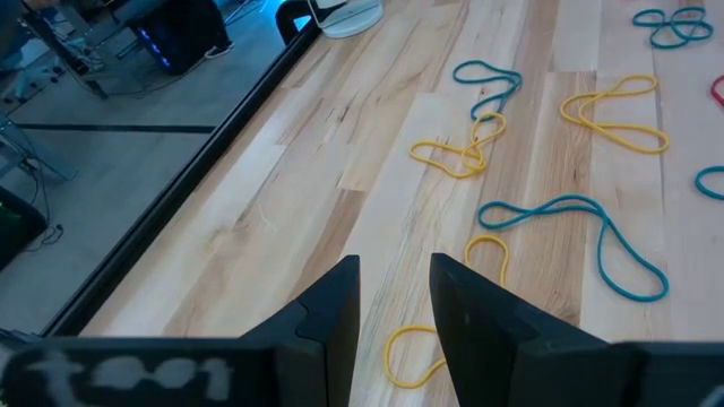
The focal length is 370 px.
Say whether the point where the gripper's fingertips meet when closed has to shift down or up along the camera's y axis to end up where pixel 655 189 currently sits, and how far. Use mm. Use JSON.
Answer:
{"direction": "up", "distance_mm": 32}

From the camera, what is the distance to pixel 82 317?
1.139 ft

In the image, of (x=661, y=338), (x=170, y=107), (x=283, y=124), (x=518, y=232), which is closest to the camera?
(x=661, y=338)

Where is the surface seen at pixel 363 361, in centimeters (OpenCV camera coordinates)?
(0.0, 10.3, 24.5)

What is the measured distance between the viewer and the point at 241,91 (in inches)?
97.09

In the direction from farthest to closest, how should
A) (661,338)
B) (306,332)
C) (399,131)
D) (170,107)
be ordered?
(170,107) > (399,131) > (661,338) > (306,332)

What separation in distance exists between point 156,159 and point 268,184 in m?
2.200

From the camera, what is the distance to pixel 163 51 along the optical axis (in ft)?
9.271

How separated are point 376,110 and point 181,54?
3106 millimetres

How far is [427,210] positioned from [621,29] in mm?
295

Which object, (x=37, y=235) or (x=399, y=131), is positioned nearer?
(x=399, y=131)

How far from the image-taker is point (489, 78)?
39.4 cm

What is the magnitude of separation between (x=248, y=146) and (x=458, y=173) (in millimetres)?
270

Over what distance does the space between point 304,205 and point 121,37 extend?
335.6 centimetres

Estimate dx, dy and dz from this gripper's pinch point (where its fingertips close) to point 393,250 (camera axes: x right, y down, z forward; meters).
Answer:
(0.013, 0.015, 0.184)

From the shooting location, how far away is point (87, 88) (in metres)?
3.208

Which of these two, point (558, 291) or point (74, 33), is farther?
point (74, 33)

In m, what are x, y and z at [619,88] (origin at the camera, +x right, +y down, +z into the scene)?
(0.231, -0.107, 0.328)

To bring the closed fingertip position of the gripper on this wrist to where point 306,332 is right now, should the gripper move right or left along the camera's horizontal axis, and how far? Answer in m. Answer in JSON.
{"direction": "left", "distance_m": 0.020}

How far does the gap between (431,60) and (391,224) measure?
0.251 meters

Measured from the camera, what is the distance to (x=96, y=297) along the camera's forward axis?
0.358 m

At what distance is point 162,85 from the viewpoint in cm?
299.3

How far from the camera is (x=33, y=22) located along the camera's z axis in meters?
2.688

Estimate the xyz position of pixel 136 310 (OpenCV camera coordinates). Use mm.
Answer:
(-213, 96, 340)

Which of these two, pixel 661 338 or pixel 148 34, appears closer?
pixel 661 338

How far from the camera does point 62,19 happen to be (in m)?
2.711

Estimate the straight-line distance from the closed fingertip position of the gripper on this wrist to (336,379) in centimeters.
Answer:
4.9
